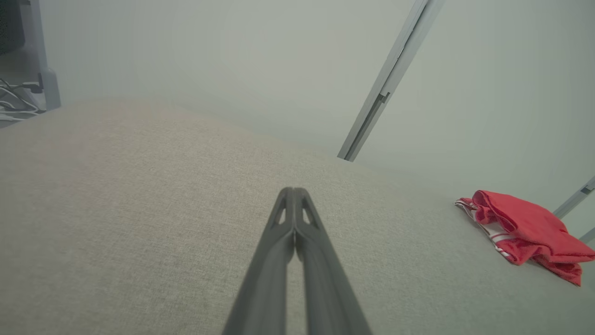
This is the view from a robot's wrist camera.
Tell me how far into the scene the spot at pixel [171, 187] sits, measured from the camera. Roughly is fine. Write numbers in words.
Twenty-five centimetres.
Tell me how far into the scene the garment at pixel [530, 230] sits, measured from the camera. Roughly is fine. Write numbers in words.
Thirty-eight centimetres.
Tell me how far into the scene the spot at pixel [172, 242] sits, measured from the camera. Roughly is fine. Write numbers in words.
Twenty centimetres.
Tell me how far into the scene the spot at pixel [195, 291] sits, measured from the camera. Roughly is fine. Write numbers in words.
Eighteen centimetres.
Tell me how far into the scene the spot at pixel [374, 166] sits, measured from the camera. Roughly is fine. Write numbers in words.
Eighty-two centimetres.
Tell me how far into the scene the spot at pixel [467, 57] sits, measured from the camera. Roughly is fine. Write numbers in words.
Sixty-three centimetres.
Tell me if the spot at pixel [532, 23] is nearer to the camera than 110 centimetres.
Yep.
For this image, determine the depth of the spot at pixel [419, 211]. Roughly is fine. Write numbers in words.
Forty centimetres.
